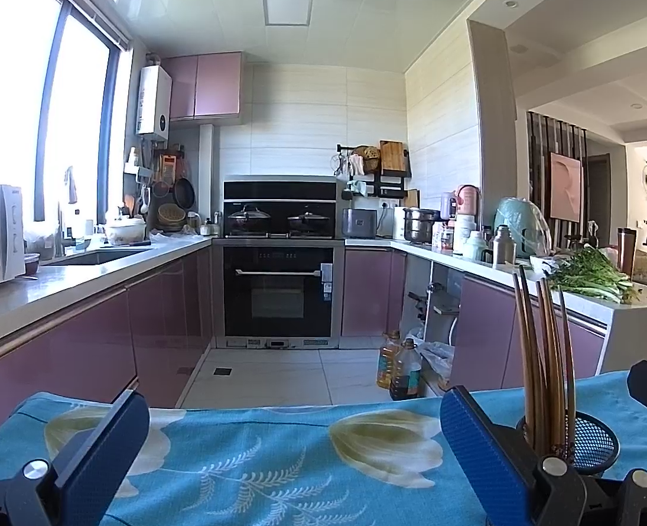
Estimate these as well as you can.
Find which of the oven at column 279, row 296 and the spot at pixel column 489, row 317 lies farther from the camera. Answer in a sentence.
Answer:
The oven at column 279, row 296 is the farther one.
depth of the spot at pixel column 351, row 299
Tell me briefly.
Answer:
Maybe 255.6cm.
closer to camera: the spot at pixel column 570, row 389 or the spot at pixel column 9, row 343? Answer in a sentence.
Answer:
It's the spot at pixel column 570, row 389.
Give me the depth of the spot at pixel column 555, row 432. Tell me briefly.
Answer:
About 21.5cm from the camera.
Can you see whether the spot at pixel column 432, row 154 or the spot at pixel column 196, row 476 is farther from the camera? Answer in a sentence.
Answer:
That's the spot at pixel column 432, row 154.
